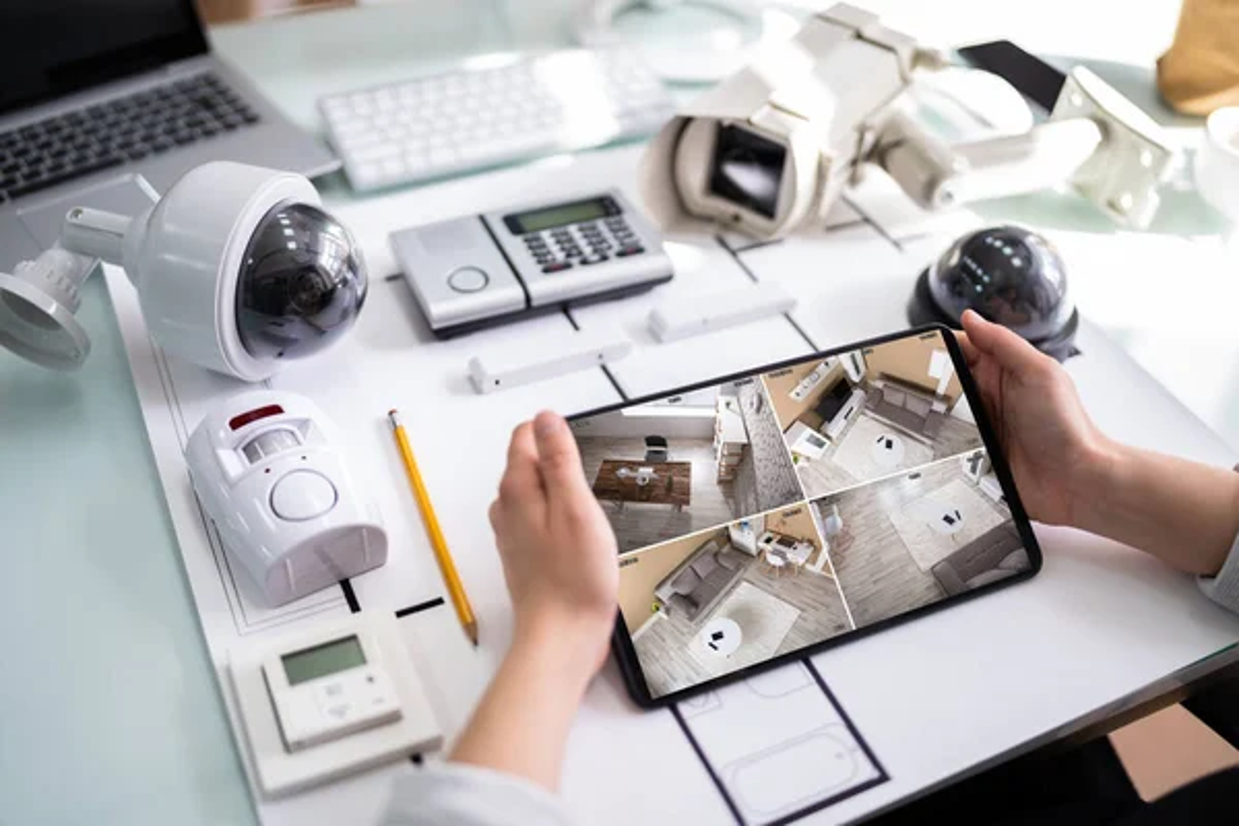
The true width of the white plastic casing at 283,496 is 84 mm.
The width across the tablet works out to 235 mm.
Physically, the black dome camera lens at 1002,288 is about 101 mm in length.
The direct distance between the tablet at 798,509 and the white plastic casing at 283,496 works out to 302 mm.
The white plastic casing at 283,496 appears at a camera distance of 1078 mm.
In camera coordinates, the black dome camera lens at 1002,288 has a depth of 1220 mm.
